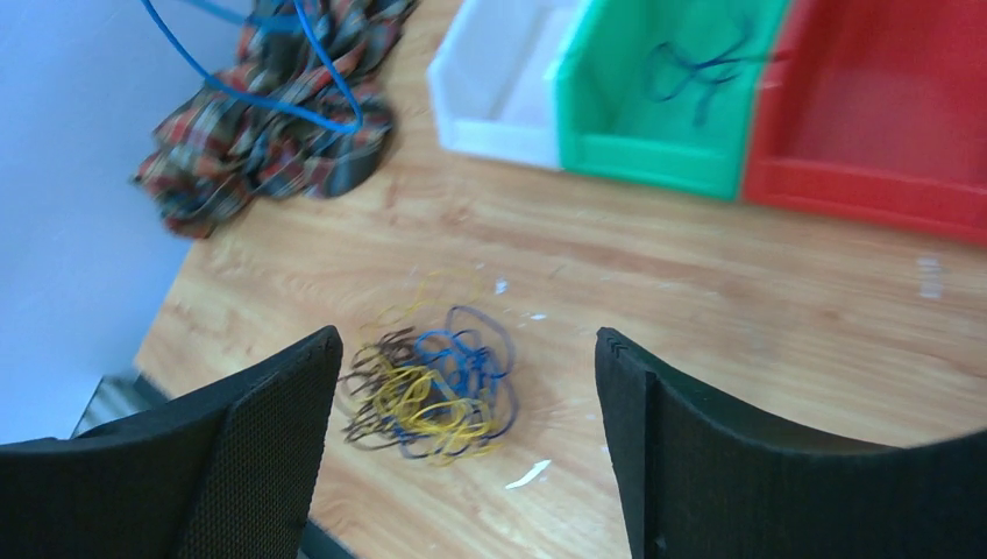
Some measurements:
(1) In the approach direction, what's the distance between the fingertips and the white bin seen at (509, 37)? Use centimetres.
Solution: 36.1 cm
(2) The gripper must shift which way to line up with the glossy red plastic bin seen at (868, 140), left or right?
Solution: Right
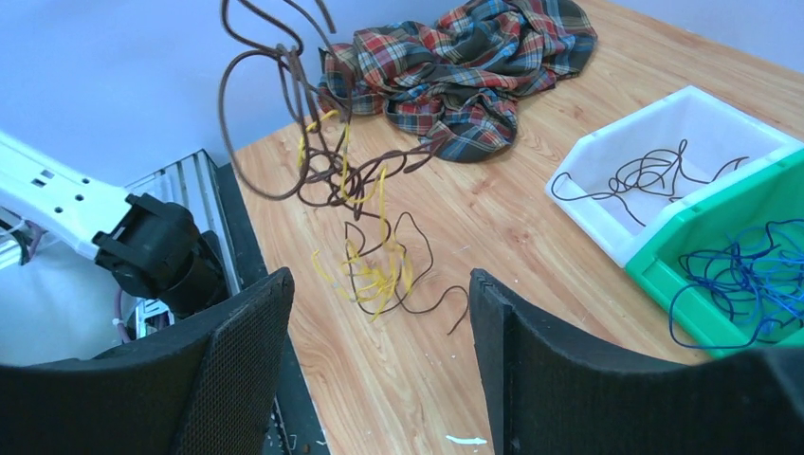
(3) In the approach direction, what's the distance between the fingertips and the white plastic bin seen at (687, 116)? Use centimetres.
Solution: 29.0 cm
(4) The gripper must shift which way to line up with the white plastic bin seen at (687, 116), left or right?
Solution: Right
